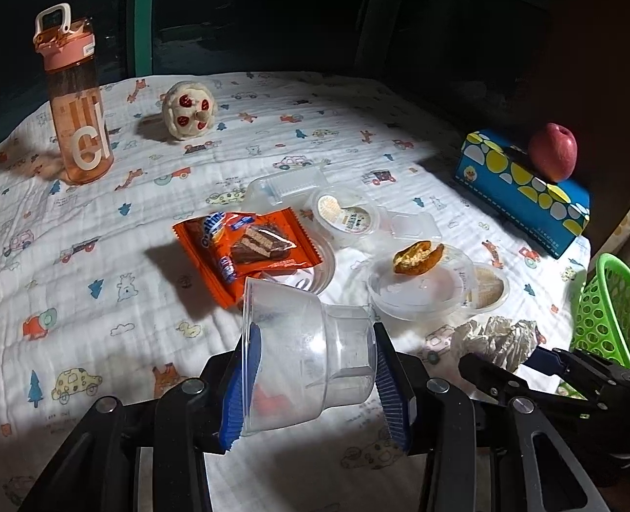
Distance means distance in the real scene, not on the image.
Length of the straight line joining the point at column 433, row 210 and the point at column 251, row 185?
238 mm

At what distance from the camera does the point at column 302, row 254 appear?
252 mm

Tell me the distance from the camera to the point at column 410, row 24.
616 mm

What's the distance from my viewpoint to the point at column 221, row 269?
211 mm

